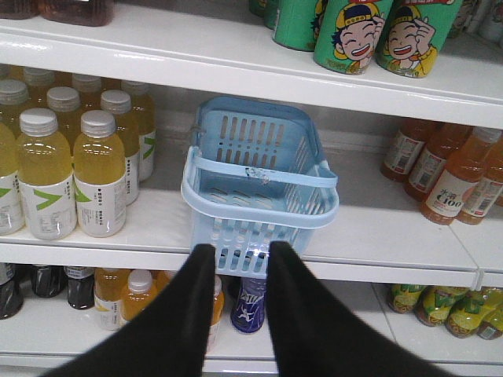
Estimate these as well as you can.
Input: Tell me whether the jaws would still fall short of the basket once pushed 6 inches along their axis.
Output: Yes
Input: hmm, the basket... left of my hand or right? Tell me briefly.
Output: Aligning the TCP with the basket requires a shift to the right.
